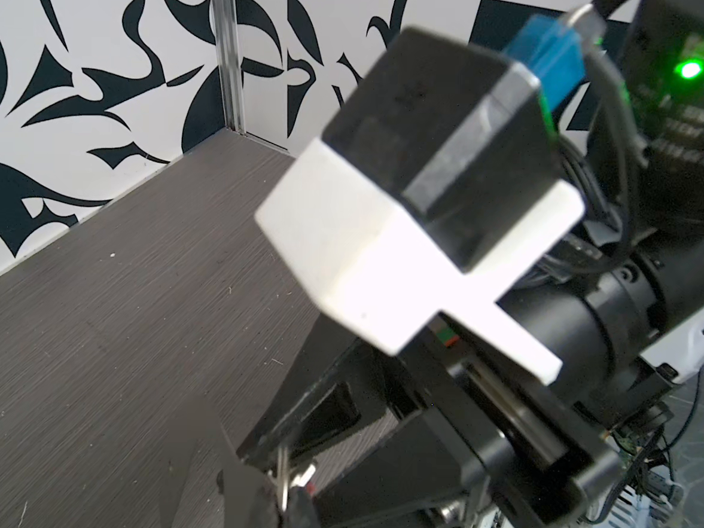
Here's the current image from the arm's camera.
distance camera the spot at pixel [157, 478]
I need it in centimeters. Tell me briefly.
The spot at pixel [157, 478] sits about 39.5 cm away.
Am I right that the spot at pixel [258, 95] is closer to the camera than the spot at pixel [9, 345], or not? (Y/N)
N
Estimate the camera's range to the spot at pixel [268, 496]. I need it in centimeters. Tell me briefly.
It's about 8.0 cm away.
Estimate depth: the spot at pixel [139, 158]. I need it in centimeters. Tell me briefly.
Its depth is about 73.9 cm.
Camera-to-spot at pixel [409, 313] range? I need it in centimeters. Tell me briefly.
Depth: 7.8 cm.
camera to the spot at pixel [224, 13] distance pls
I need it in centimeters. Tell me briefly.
I'd say 77.8 cm.
